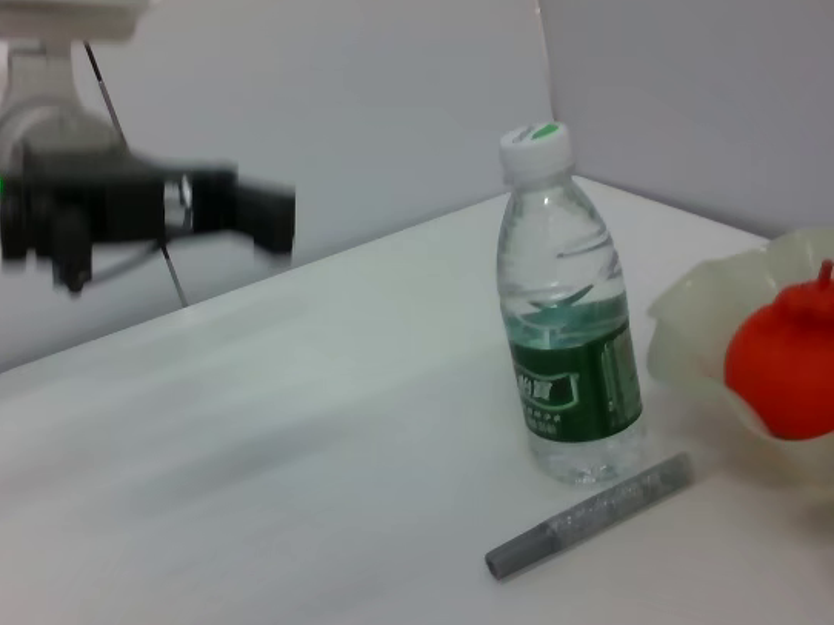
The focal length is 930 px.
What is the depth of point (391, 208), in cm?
90.4
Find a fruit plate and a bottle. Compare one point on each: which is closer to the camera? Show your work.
Fruit plate: pixel (699, 313), depth ≈ 50.7 cm
Bottle: pixel (562, 285), depth ≈ 42.8 cm
Compare the depths: 42.8 < 50.7
Closer: bottle
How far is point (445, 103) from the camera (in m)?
0.88
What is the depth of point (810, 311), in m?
0.44
